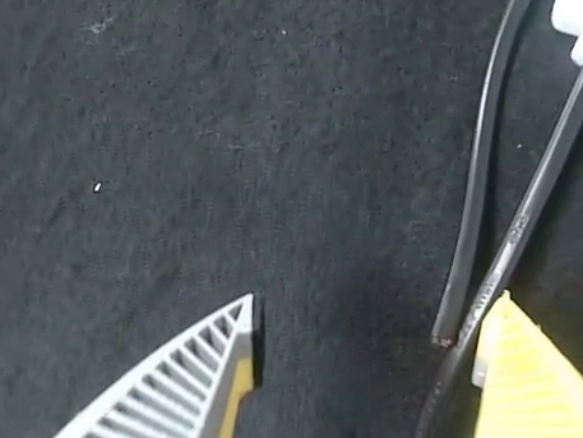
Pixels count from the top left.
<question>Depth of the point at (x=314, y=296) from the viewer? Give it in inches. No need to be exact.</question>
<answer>6</answer>
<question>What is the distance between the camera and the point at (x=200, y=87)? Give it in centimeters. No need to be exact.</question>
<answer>16</answer>
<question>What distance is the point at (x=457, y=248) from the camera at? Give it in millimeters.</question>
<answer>133</answer>
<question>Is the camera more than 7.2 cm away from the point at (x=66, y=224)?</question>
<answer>yes</answer>
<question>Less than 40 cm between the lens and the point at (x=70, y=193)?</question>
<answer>yes</answer>
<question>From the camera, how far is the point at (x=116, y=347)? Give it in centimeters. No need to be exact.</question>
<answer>16</answer>
